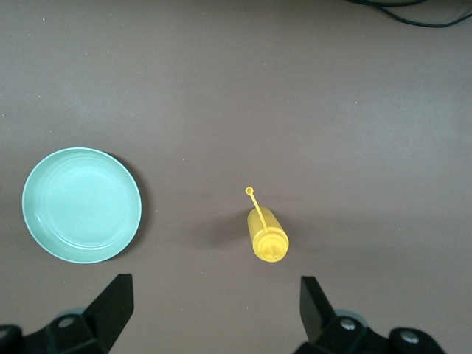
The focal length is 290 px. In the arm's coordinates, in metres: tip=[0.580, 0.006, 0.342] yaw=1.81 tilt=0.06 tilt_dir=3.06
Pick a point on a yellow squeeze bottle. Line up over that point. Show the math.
Yellow squeeze bottle: pixel (269, 239)
Going straight down, the gripper lands at: (226, 200)
Offset right in the image ≈ 0.056 m
Offset up in the image ≈ -0.031 m
Image right, in the arm's axes = (cos(yaw), sin(yaw)) = (cos(1.81), sin(1.81)) = (-0.237, 0.972)
Image up, in the arm's axes = (-sin(yaw), cos(yaw)) = (-0.972, -0.237)
Move = offset right × image right + offset up × image up = 0.056 × (-0.237, 0.972) + (-0.031) × (-0.972, -0.237) = (0.017, 0.062) m
New position = tip + move = (0.580, 0.006) + (0.017, 0.062) = (0.597, 0.068) m
Distance to move = √(0.017² + 0.062²) = 0.064 m
Lined up to begin with (within 0.02 m)? 0.064 ≥ 0.02, so no
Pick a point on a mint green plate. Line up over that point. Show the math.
Mint green plate: pixel (82, 199)
Going straight down, the gripper lands at: (226, 200)
Offset right in the image ≈ -0.251 m
Offset up in the image ≈ 0.006 m
Image right, in the arm's axes = (cos(yaw), sin(yaw)) = (cos(1.81), sin(1.81)) = (-0.237, 0.972)
Image up, in the arm's axes = (-sin(yaw), cos(yaw)) = (-0.972, -0.237)
Move = offset right × image right + offset up × image up = -0.251 × (-0.237, 0.972) + 0.006 × (-0.972, -0.237) = (0.054, -0.245) m
New position = tip + move = (0.580, 0.006) + (0.054, -0.245) = (0.634, -0.239) m
Distance to move = √(0.054² + (-0.245)²) = 0.251 m
Lined up to begin with (within 0.02 m)? 0.251 ≥ 0.02, so no
